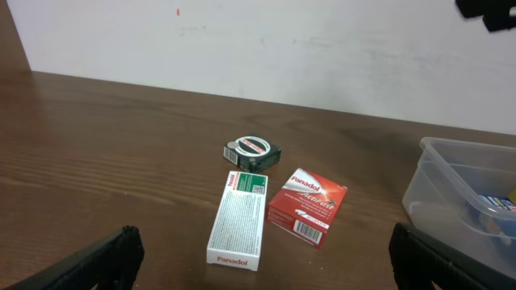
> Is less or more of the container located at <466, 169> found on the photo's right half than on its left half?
More
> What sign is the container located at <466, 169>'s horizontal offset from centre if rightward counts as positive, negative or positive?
Positive
